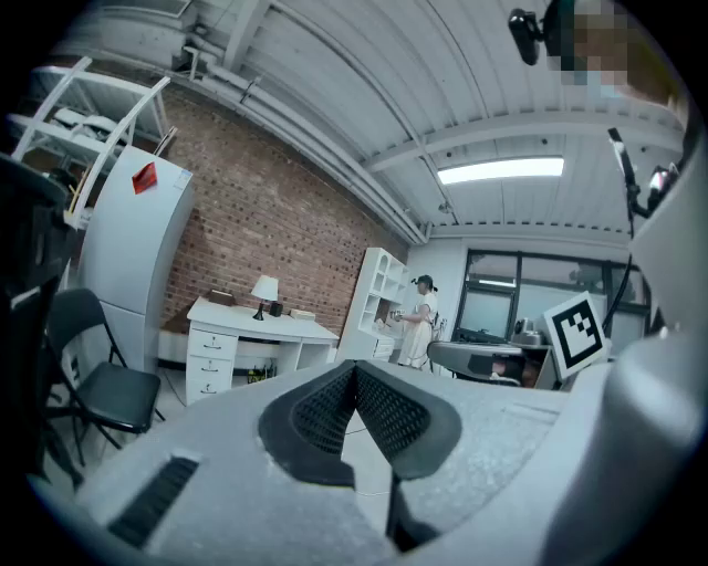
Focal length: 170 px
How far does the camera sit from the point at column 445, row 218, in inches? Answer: 110.1in, roughly.
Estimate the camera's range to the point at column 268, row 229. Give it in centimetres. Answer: About 156.6cm.
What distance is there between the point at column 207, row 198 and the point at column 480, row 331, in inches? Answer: Around 161.3in, point to point.
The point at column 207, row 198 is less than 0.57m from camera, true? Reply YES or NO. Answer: NO
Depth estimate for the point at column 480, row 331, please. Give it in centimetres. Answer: Close to 243.0cm.
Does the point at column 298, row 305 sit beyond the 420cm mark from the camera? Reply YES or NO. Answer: NO
